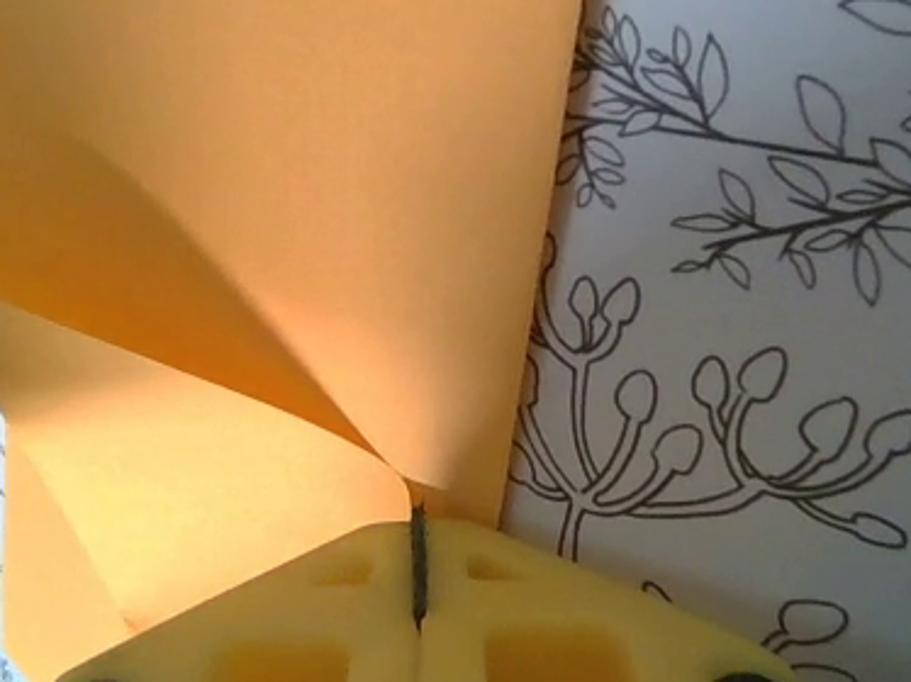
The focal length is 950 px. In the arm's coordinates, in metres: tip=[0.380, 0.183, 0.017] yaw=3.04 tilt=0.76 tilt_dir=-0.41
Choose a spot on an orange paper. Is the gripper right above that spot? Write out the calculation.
Orange paper: at (222, 149)
Where the gripper would land: (449, 549)
Offset right in the image ≈ -0.026 m
Offset up in the image ≈ 0.040 m
Image right, in the arm's axes = (cos(yaw), sin(yaw)) = (cos(3.04), sin(3.04)) = (-0.995, 0.101)
Image up, in the arm's axes = (-sin(yaw), cos(yaw)) = (-0.101, -0.995)
Move = offset right × image right + offset up × image up = -0.026 × (-0.995, 0.101) + 0.040 × (-0.101, -0.995) = (0.022, -0.042) m
New position = tip + move = (0.380, 0.183) + (0.022, -0.042) = (0.402, 0.141) m
Distance to move = √(0.022² + (-0.042)²) = 0.047 m
Lined up (within 0.02 m)? 0.047 ≥ 0.02, so no
